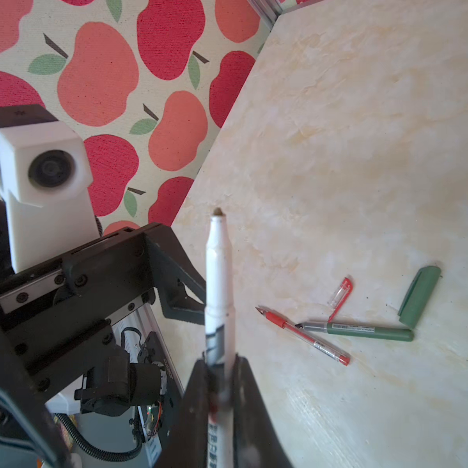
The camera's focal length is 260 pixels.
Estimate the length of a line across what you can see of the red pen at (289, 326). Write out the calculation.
Real size ≈ 13.4 cm
Opposite edges: (256, 307), (349, 362)
Apparent size = √((349 − 256)² + (362 − 307)²) = 108 px
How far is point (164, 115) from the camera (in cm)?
63.2
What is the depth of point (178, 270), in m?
0.169
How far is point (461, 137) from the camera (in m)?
0.269
